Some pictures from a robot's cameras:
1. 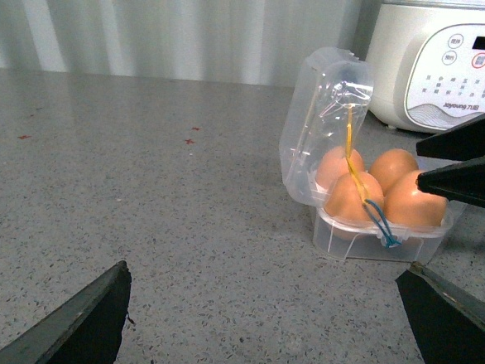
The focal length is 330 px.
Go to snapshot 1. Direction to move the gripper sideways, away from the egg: left.
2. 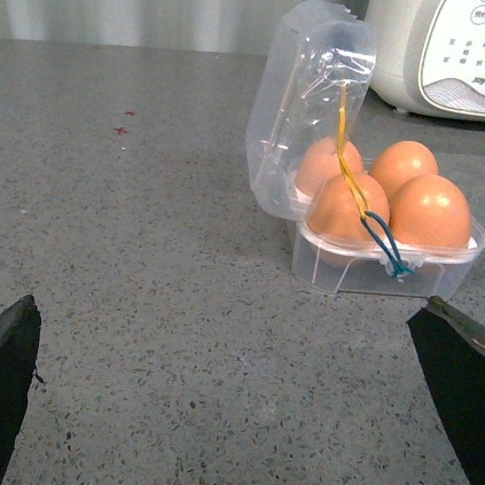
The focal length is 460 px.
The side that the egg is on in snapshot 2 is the right.
